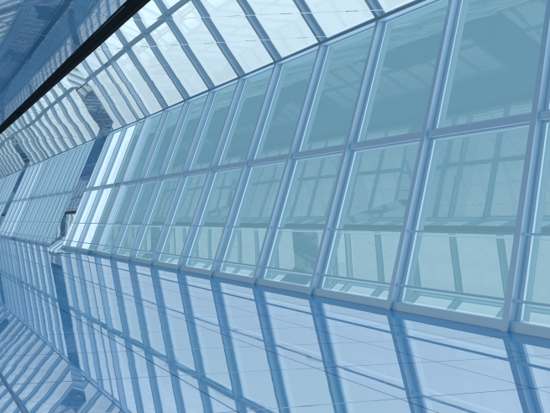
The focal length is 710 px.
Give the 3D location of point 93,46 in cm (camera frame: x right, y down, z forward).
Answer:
(-296, -252, 1132)

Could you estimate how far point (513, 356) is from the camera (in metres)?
6.22

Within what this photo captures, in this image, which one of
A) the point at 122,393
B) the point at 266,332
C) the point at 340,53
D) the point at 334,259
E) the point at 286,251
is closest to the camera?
the point at 122,393

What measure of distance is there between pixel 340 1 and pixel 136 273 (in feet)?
23.9

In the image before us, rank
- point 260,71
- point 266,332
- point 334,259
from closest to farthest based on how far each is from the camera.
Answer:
point 266,332
point 260,71
point 334,259

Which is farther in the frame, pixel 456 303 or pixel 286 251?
pixel 456 303

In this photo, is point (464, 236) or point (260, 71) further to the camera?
point (464, 236)

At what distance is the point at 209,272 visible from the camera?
15.2m

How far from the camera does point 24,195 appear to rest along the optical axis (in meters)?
41.6

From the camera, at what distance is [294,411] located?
411 cm

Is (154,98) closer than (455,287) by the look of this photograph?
Yes

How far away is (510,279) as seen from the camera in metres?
7.89

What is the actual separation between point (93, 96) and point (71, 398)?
1367 cm

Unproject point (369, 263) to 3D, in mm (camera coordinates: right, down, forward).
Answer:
(5140, 2910, 41520)

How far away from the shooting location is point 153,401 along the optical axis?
13.8ft

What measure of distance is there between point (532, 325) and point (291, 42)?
7.38 metres

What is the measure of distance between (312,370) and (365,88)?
740cm

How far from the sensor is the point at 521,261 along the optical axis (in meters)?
7.94

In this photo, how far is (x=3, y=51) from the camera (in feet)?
40.4

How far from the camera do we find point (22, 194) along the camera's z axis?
41.6m

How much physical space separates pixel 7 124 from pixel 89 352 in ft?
58.4

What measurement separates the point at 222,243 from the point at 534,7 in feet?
148

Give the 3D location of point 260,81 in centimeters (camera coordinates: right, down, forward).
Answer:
(-79, -681, 3957)
